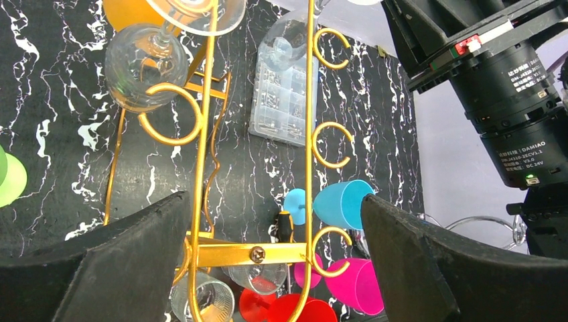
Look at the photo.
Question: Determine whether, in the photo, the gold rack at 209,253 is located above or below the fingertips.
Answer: Below

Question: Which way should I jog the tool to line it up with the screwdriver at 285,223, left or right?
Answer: Right

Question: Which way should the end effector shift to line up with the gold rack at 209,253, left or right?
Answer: Left

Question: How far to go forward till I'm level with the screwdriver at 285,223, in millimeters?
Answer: 185 mm

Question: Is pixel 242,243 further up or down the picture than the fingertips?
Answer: Down

